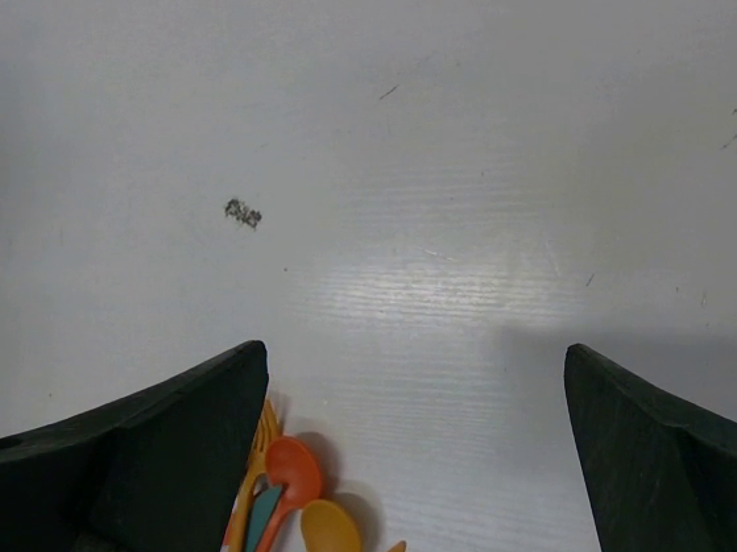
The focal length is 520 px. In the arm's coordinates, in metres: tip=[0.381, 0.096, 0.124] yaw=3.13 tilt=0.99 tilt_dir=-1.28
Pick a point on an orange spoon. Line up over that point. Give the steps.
Orange spoon: at (292, 464)
Going straight down, the gripper lands at: (514, 340)
Gap right in the image ≈ -0.122 m
Gap up in the image ≈ -0.071 m
Image right, in the arm's axes = (cos(yaw), sin(yaw)) = (cos(3.13), sin(3.13)) = (-1.000, 0.012)
Image up, in the arm's axes = (-sin(yaw), cos(yaw)) = (-0.012, -1.000)
Move = gap right * image right + gap up * image up = -0.122 * (-1.000, 0.012) + (-0.071) * (-0.012, -1.000) = (0.123, 0.070) m
Target = tip + move = (0.381, 0.096) + (0.123, 0.070) = (0.504, 0.166) m
Distance to move = sqrt(0.123^2 + 0.070^2) = 0.142 m
Lined up already (within 0.02 m)? 0.142 >= 0.02, so no
